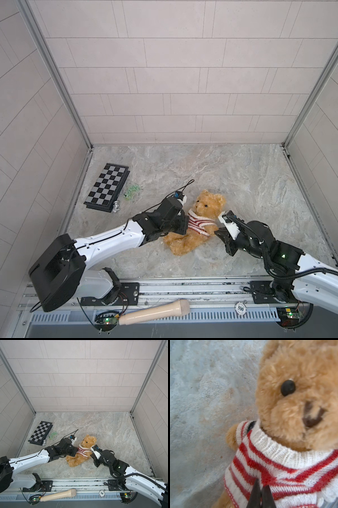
**What distance separates pixel <203, 497> from the camera? Tell me briefly.**
0.150 m from the camera.

**Taking pixel <322, 382> as the closer one, how much farther is pixel <267, 409>? Tell me briefly.**
0.022 m.

**Where along the depth axis is the sweater seen at <291, 471>, counting from the camera? Tell me briefly.**
I'd say 0.079 m.

**Which is nearer to us in this shot, pixel <229, 423> or pixel <301, 440>? Tell me briefly.**
pixel <301, 440>

**camera to pixel <299, 444> distance pls
Tell me briefly.**
Approximately 0.076 m.

**How far away from the viewer does pixel <255, 455> sit? Tell me briefly.**
0.089 m or so.

**Please give distance of pixel <229, 423> from the sweater seen at <291, 471>. Tell me briefly.**
Just about 0.142 m.

